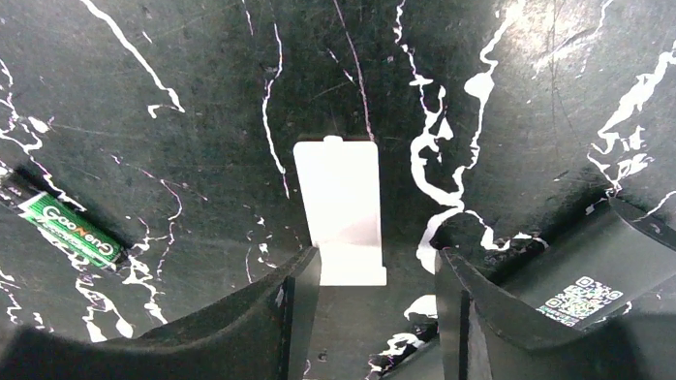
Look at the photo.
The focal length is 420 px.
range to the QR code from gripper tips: 7 cm
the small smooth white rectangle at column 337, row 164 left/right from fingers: left: 1 cm
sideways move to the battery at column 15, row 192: left: 11 cm
